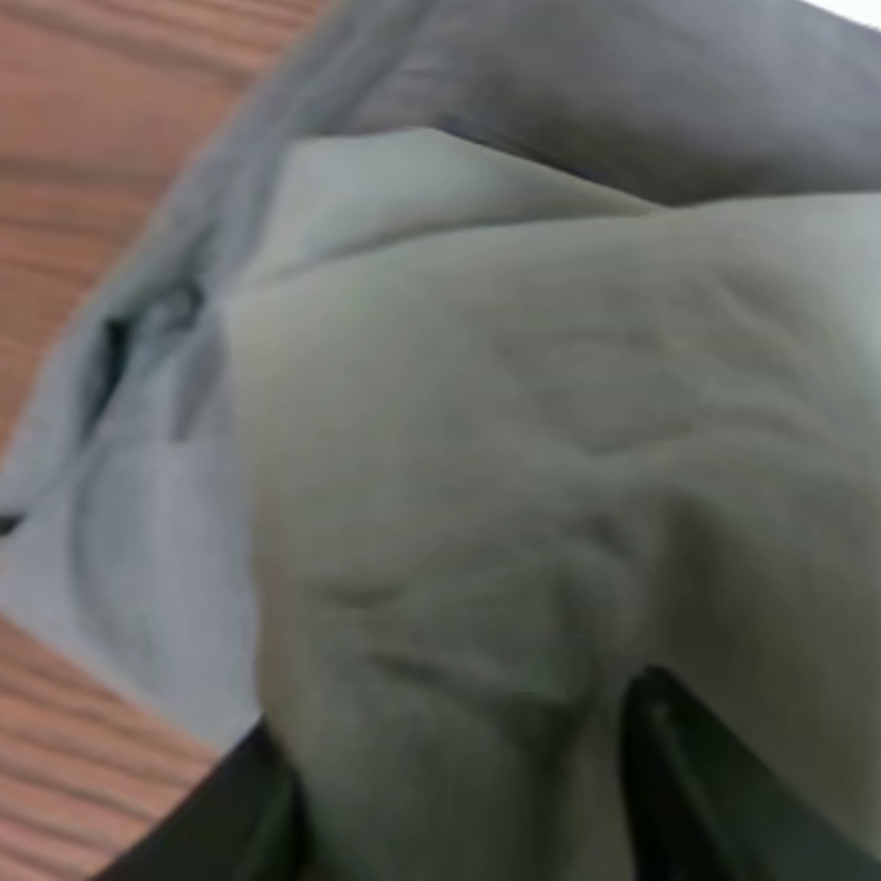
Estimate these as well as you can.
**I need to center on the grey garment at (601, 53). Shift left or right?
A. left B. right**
B. right

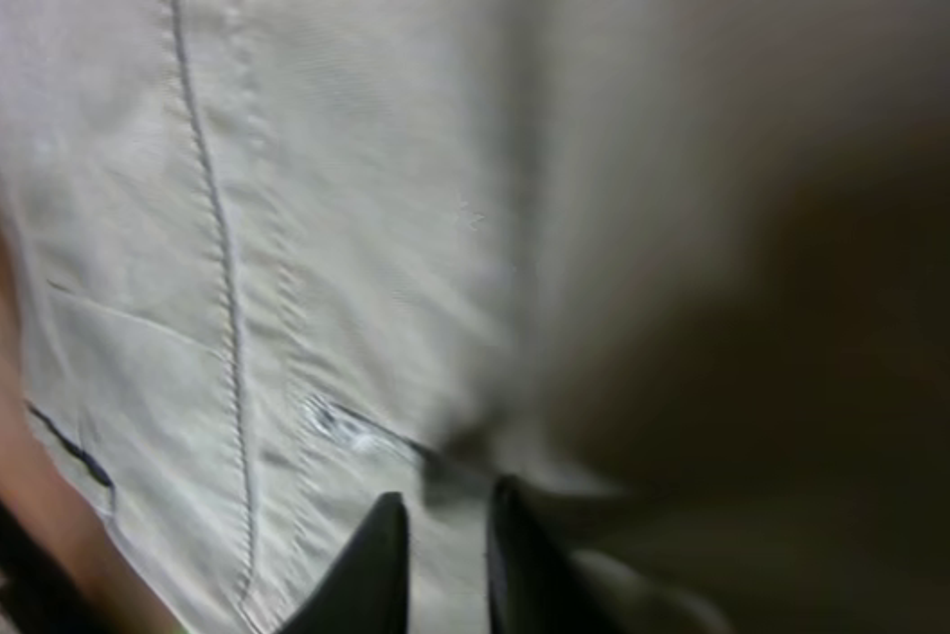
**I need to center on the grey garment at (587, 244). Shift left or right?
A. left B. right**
B. right

